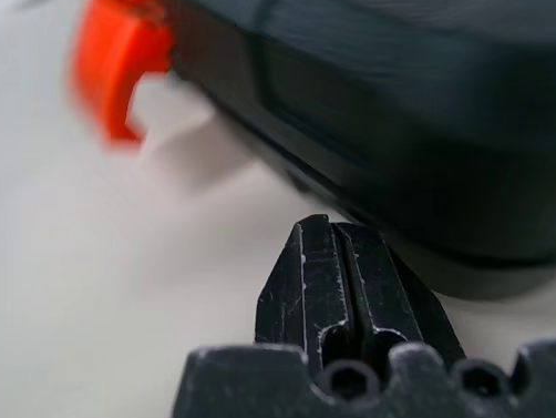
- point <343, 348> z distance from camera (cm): 6.3
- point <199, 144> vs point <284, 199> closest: point <284, 199>
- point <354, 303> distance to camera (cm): 6.8
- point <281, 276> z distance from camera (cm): 7.5
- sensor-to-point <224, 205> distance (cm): 14.5
